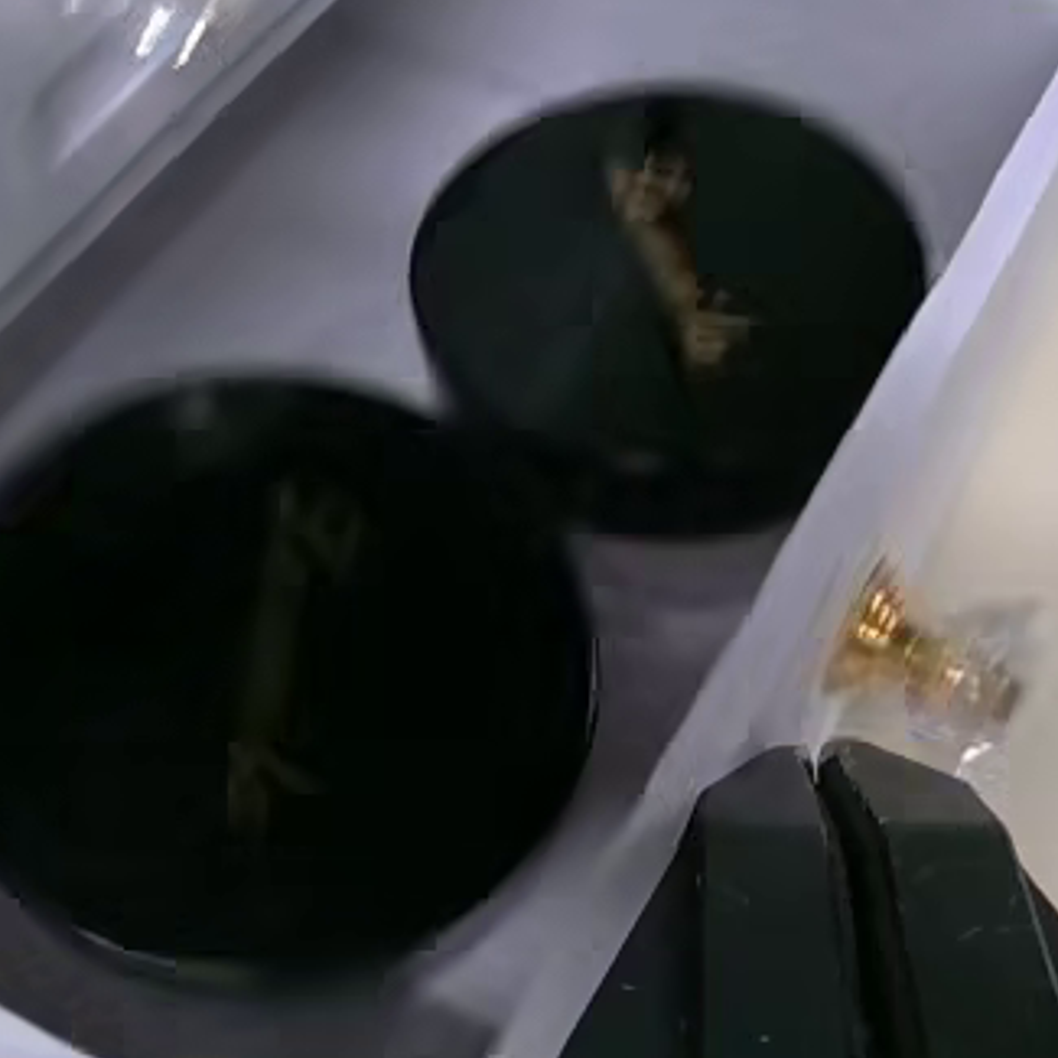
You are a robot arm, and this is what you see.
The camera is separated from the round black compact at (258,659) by 10 cm.
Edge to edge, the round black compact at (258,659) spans 5 cm.
